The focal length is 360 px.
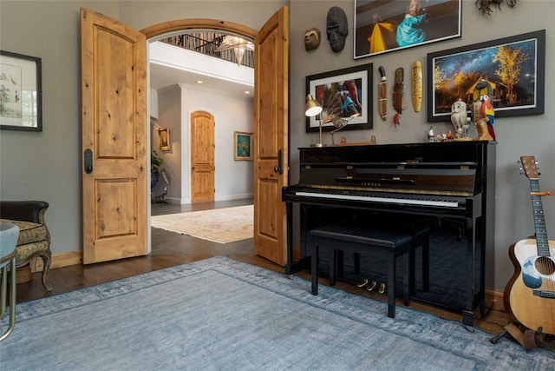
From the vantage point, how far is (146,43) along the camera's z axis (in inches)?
150

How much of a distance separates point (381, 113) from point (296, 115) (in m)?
0.96

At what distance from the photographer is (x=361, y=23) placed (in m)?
3.09

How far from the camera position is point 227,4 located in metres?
3.80

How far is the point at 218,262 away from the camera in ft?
11.4

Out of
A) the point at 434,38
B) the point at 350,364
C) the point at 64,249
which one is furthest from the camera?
the point at 64,249

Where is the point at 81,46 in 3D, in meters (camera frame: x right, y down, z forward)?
(-1.79, -1.27, 3.29)

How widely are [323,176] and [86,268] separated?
92.1 inches

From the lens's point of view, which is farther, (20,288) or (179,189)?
(179,189)

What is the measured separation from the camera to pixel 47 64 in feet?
10.7

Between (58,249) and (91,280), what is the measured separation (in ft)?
2.21

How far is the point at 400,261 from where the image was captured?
2555mm

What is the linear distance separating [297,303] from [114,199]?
2189 millimetres

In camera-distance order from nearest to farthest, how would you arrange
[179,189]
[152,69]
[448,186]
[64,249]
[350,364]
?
[350,364]
[448,186]
[64,249]
[152,69]
[179,189]

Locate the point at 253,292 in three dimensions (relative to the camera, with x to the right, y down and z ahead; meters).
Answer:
(-0.18, 0.79, 2.66)

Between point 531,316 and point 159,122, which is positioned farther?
point 159,122

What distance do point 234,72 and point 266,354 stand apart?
7.75m

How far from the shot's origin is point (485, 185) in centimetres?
221

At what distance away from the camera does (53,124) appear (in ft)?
10.8

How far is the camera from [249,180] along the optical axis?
10.5m

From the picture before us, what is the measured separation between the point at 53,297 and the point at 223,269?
1.30 metres

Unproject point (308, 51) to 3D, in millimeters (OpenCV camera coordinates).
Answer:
(303, -1316, 3537)

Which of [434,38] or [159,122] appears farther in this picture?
[159,122]
